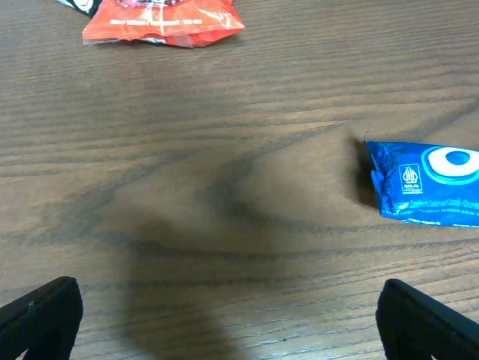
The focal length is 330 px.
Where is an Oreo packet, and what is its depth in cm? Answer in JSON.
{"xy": [445, 185], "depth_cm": 16.8}
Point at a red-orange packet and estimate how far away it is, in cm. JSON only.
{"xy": [179, 23], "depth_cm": 22.0}
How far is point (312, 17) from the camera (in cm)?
25.6
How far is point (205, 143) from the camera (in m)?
0.218
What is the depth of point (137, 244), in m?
0.196
